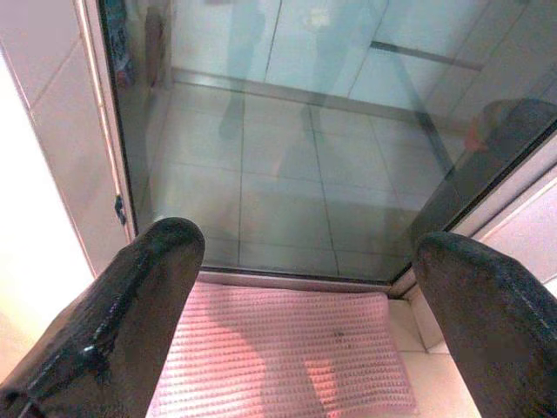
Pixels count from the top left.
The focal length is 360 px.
Give me the range from the camera to the spot at pixel (505, 201).
The camera is 636 mm from the spot at pixel (505, 201).
Where along the depth axis is the spot at pixel (343, 245), counting from the camera?
Approximately 825 mm.
the depth at the spot at pixel (473, 374)?
I'd say 79 mm.
